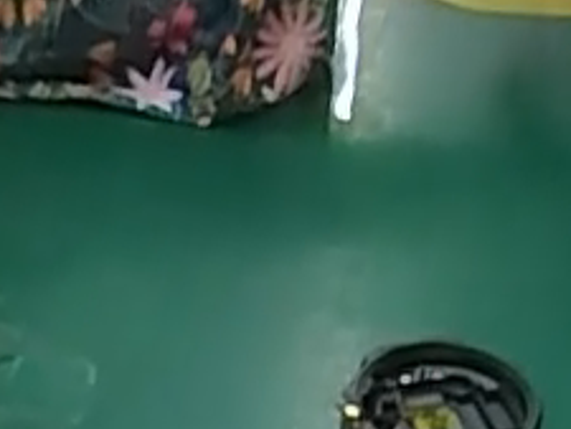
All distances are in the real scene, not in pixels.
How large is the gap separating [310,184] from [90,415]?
17.4 centimetres

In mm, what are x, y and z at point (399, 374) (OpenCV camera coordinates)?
(30, 43, 385)

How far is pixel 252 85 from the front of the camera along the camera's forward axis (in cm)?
50.6

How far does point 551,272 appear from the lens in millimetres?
598

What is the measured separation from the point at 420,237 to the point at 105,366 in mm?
200

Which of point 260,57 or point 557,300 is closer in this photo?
point 260,57

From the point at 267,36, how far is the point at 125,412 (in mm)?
176

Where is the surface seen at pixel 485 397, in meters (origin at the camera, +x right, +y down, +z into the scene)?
(0.053, 0.048, 0.382)

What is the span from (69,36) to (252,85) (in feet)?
0.21

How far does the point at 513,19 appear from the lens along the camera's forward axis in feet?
1.95

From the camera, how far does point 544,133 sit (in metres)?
0.57

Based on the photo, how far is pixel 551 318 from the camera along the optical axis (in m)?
0.61

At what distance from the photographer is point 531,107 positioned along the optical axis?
579 millimetres

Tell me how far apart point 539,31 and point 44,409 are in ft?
0.99

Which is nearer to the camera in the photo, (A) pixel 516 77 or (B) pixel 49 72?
(B) pixel 49 72

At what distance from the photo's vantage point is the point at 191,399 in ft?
1.27

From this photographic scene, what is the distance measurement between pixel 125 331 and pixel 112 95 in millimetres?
135

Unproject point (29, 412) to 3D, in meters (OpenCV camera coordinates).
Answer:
(-0.067, 0.052, 0.382)

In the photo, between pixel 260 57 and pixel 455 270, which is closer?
pixel 260 57

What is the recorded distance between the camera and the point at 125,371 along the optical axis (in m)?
0.40

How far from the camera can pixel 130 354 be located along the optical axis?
40.5 centimetres
